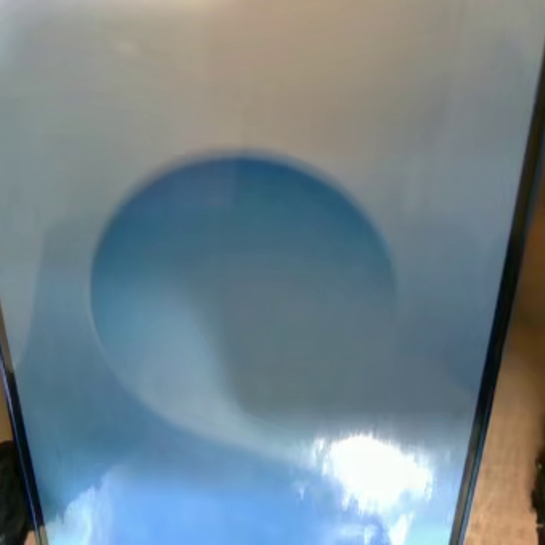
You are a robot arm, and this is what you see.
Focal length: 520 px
how far to strafe and how far to raise or lower to aim at the phone near column 249, row 161
(in millimetres) No need to be exact. Answer in JSON. Positive means right and down. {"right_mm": -4, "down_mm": -57}
What's the camera's distance to the phone near column 249, row 161? (in millimetres) No need to be exact. Answer in JSON. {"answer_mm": 68}
